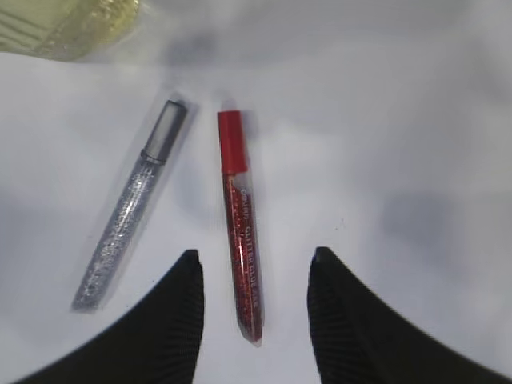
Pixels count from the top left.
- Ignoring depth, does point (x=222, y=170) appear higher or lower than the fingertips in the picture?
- Higher.
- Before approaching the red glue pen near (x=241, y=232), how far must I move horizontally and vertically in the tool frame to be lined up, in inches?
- 0.2 inches left, 1.5 inches down.
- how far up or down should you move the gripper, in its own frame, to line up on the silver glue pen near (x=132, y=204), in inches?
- 1.0 inches down.
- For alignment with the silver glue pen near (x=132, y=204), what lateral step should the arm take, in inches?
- 2.4 inches left.
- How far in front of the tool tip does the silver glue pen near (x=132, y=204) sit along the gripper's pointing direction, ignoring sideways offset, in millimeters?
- 83 millimeters.
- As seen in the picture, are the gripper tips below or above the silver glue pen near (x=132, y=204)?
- Below.
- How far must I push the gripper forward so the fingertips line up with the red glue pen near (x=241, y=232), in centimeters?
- 7.5 centimeters.
